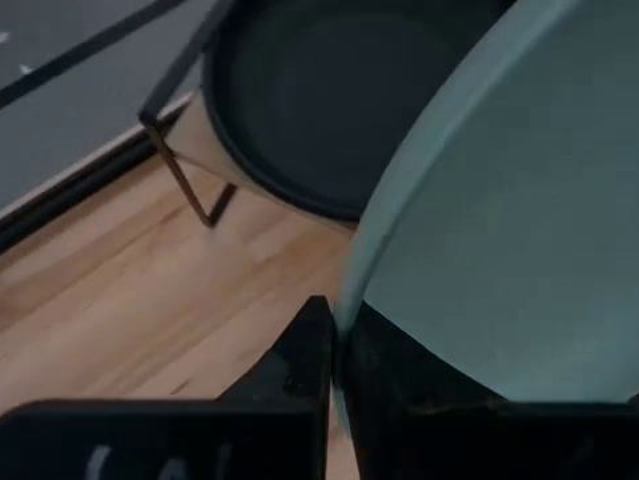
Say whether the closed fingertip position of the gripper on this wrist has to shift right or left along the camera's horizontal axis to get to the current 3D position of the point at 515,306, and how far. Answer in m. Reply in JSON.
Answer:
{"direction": "right", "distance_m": 0.059}

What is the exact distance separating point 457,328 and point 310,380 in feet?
0.277

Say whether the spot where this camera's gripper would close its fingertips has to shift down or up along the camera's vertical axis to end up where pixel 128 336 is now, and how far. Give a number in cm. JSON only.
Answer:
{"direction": "down", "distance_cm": 6.4}

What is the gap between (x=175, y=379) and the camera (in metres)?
0.360

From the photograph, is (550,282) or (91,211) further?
(91,211)

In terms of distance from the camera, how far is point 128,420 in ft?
0.109

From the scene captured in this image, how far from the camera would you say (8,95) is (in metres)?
1.365

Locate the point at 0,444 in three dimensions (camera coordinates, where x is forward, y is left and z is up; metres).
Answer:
(0.033, 0.026, -0.017)

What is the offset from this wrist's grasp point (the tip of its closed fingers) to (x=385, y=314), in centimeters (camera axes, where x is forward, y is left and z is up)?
(0.7, -1.3, 0.0)

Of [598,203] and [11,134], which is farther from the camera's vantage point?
[11,134]

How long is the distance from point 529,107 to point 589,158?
0.030 m

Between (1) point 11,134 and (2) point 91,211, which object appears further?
(1) point 11,134

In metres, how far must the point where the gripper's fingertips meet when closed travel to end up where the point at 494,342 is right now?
0.070

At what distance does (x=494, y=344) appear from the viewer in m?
0.151

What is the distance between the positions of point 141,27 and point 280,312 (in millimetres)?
1480

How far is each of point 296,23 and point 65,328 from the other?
0.314 m

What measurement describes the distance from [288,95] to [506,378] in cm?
18.9

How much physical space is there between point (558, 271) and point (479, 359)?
3.9 centimetres

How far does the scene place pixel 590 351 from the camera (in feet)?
0.565

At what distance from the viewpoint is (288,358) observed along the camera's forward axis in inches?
2.81

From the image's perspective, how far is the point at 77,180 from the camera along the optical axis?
15.57 inches

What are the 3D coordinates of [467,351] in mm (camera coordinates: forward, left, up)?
(146, -49, -37)

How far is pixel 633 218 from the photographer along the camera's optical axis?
0.134 m

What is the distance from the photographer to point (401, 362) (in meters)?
0.071

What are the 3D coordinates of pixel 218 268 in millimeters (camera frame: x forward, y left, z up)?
(390, 92, -26)

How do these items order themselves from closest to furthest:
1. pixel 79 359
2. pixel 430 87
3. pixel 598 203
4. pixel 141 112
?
pixel 598 203 → pixel 141 112 → pixel 430 87 → pixel 79 359

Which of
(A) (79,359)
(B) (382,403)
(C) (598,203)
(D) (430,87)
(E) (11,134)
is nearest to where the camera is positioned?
(B) (382,403)
